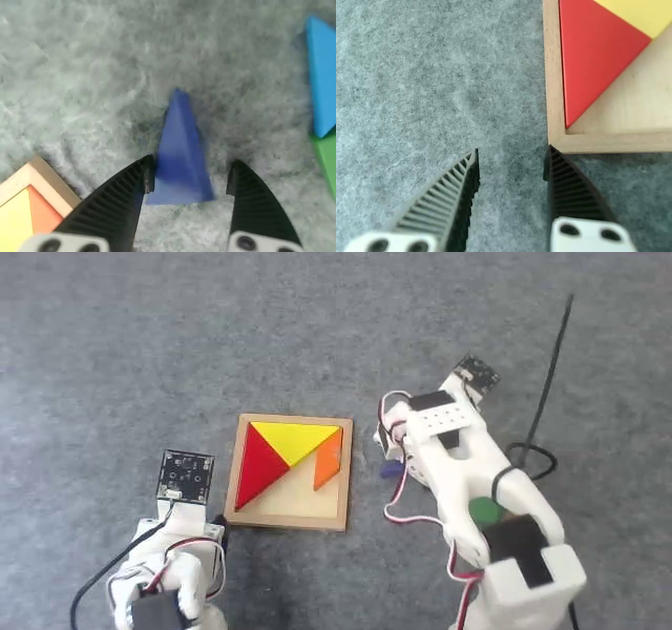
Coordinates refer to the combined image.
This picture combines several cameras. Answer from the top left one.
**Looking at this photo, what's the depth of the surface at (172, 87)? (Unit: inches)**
4.2 inches

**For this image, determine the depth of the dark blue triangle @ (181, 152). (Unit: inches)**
4.3 inches

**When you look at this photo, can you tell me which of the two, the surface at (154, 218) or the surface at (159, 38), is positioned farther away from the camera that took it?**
the surface at (154, 218)

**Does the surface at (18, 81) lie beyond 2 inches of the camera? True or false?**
true

